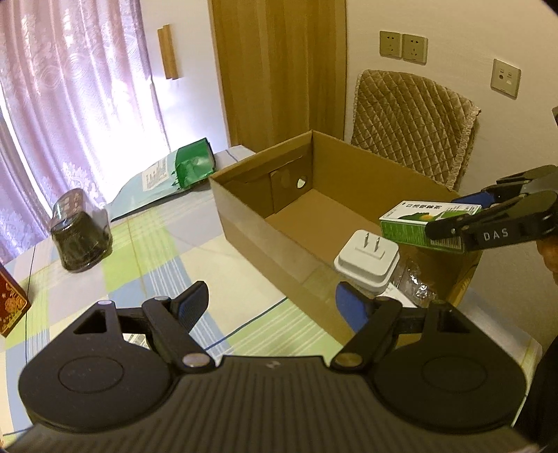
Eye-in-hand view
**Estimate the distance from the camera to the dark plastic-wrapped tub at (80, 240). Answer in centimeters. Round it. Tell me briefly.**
Somewhere near 38 centimeters.

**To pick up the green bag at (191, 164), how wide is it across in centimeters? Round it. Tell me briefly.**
9 centimeters, roughly.

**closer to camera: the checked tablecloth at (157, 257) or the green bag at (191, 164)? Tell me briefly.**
Closer: the checked tablecloth

